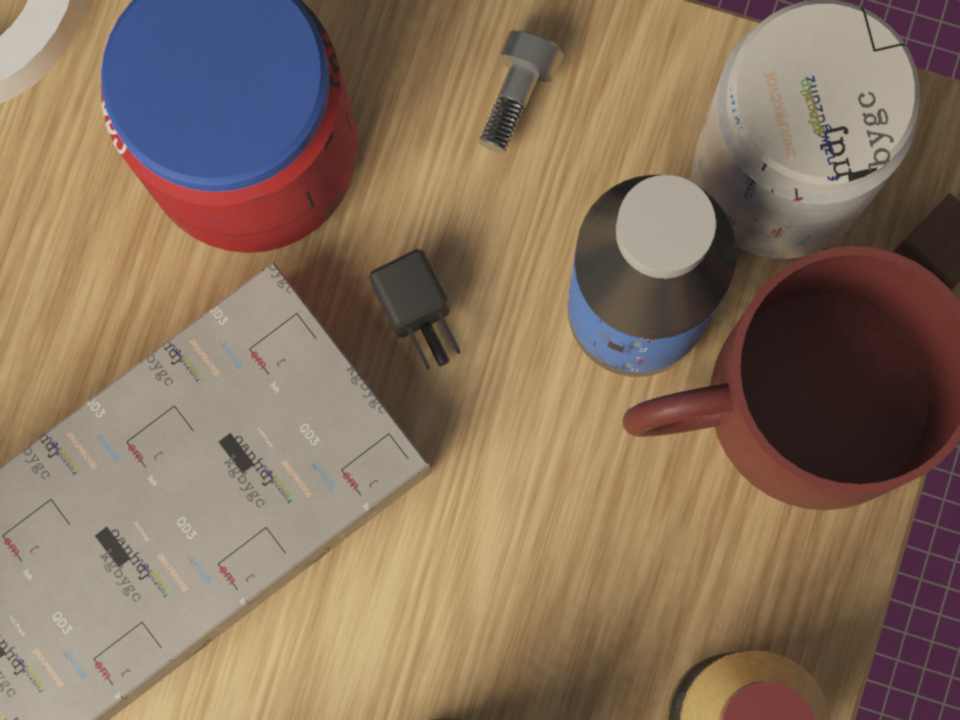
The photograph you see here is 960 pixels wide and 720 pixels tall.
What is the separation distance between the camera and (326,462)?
0.822 m

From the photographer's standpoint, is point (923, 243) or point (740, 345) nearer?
point (740, 345)

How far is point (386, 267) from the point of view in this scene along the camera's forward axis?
0.840m

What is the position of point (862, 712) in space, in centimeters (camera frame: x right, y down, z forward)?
(26.8, 24.7, 159.9)

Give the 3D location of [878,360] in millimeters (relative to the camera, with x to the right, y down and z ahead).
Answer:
(150, 0, 859)

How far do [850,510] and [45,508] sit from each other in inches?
11.70

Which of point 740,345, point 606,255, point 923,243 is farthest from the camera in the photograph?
point 923,243

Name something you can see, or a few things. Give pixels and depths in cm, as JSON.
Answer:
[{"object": "jar", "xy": [807, 126], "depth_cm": 74.3}, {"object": "block", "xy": [937, 242], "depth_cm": 84.3}]

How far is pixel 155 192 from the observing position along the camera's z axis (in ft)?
2.605

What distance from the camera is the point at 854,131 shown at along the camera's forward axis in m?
0.743

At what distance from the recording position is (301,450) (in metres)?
0.823

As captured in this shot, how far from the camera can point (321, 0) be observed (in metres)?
0.885

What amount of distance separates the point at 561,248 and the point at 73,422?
195mm

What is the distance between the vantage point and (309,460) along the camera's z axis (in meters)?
0.822

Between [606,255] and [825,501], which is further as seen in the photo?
[825,501]

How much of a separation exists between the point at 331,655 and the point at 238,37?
236mm

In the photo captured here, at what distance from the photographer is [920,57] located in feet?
5.451

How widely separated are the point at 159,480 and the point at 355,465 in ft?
0.232
